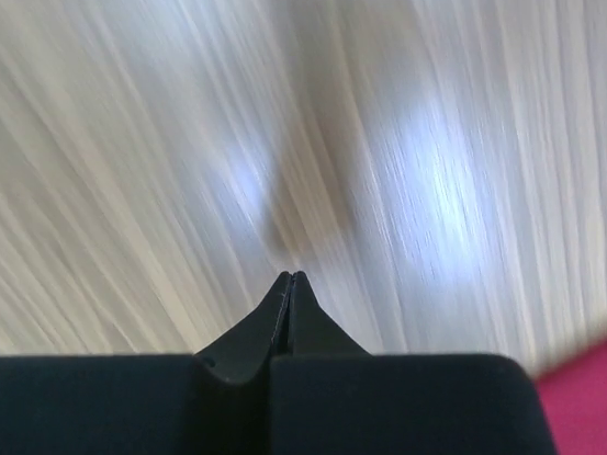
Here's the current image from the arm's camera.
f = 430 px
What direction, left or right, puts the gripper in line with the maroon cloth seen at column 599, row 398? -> Right.
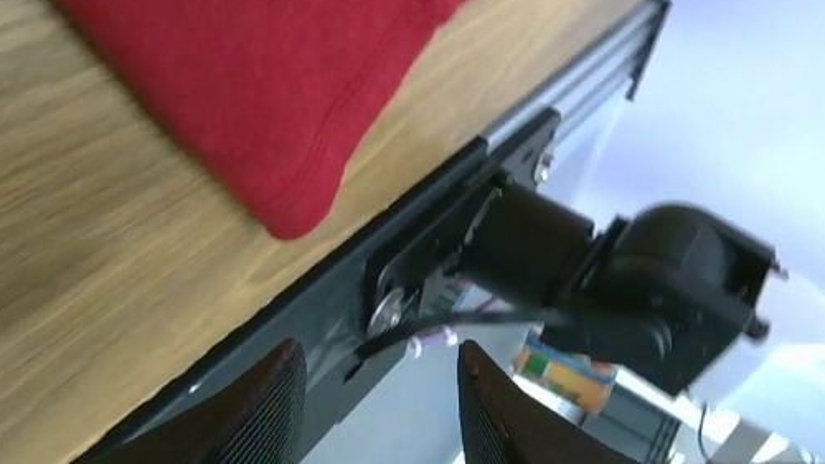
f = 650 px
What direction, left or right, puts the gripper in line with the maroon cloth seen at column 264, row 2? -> Left.
